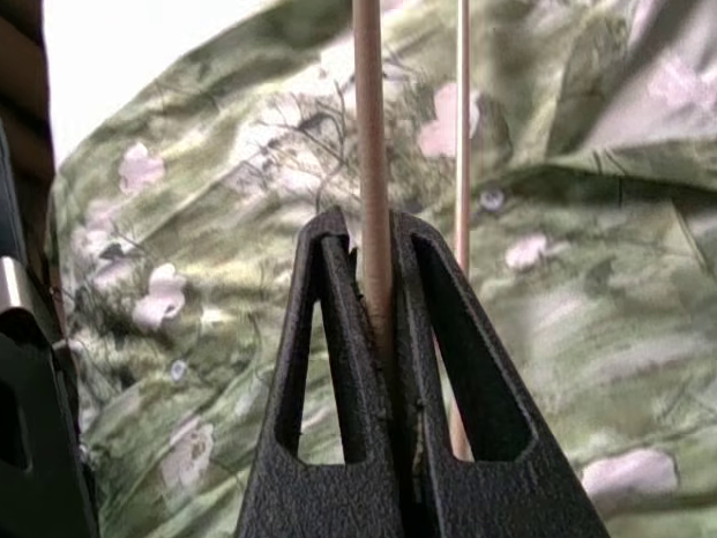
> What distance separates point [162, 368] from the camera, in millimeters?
It's roughly 449 mm from the lens.
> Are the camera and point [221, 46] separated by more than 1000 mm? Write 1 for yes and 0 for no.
0
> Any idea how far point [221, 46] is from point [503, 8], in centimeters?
I'd say 20.9 cm.
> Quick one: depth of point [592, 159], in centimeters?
Somewhere near 36.2 cm.
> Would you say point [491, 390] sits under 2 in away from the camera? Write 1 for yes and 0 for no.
0
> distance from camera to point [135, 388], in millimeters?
The camera is 456 mm from point [135, 388].
